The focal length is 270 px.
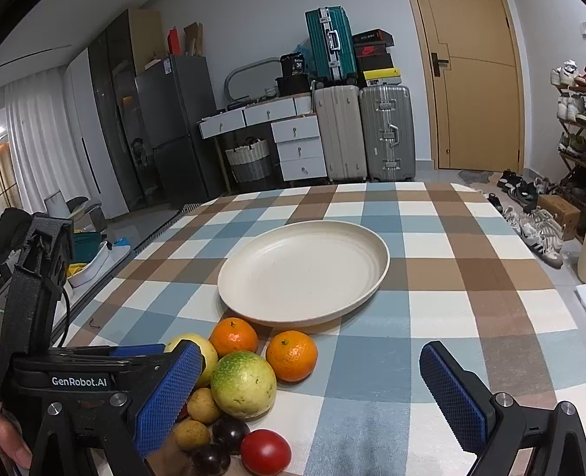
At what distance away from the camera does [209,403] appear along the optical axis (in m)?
0.158

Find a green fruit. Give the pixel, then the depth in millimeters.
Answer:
[244,384], 147 millimeters

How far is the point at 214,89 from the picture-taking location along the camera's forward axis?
7.796 feet

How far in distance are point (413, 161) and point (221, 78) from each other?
200.6 centimetres

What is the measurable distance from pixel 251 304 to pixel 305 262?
9.4 centimetres

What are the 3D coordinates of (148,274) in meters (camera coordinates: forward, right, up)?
(0.406, -0.250, -0.056)

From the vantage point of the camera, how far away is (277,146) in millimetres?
2028

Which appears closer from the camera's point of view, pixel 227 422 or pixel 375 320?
pixel 227 422

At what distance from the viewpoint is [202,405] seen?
6.14 inches

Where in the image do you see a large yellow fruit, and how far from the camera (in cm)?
(212, 351), 19.3 cm

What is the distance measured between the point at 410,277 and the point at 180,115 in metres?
2.358

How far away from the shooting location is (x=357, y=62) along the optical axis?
5.520ft

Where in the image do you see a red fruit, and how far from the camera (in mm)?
(266, 451), 116 mm

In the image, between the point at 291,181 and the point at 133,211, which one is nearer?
the point at 291,181

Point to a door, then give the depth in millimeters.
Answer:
[471, 70], 1718 millimeters

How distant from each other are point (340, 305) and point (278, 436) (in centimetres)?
14.5

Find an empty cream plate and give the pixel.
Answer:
(303, 273)

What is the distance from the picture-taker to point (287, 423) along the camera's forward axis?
0.505 feet

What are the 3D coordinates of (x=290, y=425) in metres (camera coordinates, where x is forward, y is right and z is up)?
(0.152, -0.004, -0.129)

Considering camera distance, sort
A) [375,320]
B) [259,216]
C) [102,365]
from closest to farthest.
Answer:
[102,365] < [375,320] < [259,216]

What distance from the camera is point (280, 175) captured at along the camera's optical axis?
7.456ft

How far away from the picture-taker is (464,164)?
2.200m
